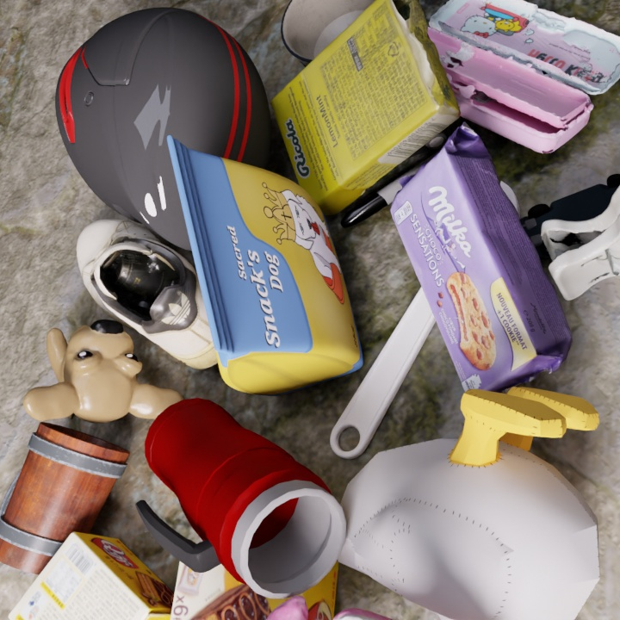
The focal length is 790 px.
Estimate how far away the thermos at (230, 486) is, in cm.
58.2
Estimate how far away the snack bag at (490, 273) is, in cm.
61.5
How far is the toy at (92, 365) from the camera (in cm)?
71.3
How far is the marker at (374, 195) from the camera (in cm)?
73.0
